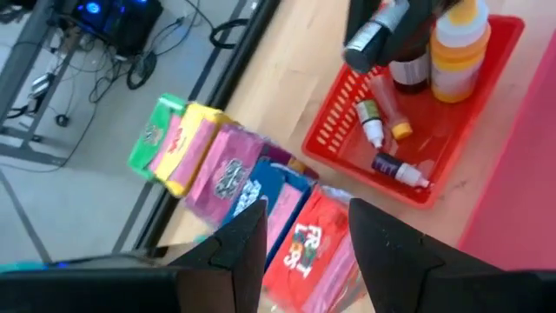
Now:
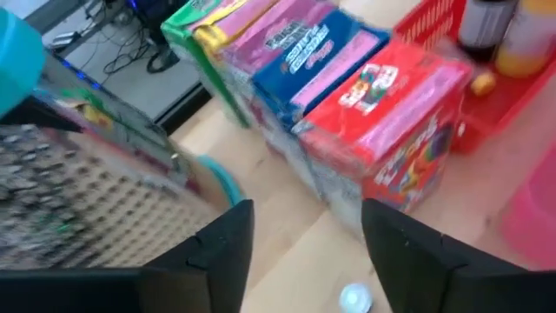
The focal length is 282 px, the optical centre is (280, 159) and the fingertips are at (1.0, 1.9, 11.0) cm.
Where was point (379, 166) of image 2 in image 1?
out of view
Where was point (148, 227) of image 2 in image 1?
out of view
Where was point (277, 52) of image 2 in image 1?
[226, 206]
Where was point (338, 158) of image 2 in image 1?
out of view
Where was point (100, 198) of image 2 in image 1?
out of view
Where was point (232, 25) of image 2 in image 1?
[183, 176]
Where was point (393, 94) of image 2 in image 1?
[321, 256]
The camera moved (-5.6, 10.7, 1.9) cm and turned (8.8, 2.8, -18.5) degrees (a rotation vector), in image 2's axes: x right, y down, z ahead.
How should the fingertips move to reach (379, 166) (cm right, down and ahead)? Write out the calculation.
Same point in image 1: out of view, so can't triangulate
Estimated depth ≈ 12.0 cm
Right of the camera = (x − centre x) × depth / focal length = (379 − 280) × 12.0 / 282 = 4.2 cm
Down from the camera = (y − centre y) × depth / focal length = (166 − 159) × 12.0 / 282 = 0.3 cm
Offset = (right, down, depth) − fingertips = (4.2, 0.3, 12.0) − (1.0, 1.9, 11.0) = (3.2, -1.6, 1.0) cm
Between the fingers? no
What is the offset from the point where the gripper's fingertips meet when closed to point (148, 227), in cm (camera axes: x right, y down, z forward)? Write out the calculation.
Same point in image 1: out of view, so can't triangulate
Estimated depth ≈ 18.9 cm
Right of the camera = (x − centre x) × depth / focal length = (148 − 280) × 18.9 / 282 = -8.8 cm
Down from the camera = (y − centre y) × depth / focal length = (227 − 159) × 18.9 / 282 = 4.6 cm
Offset = (right, down, depth) − fingertips = (-8.8, 4.6, 18.9) − (1.0, 1.9, 11.0) = (-9.8, 2.7, 7.9) cm
Between the fingers? no
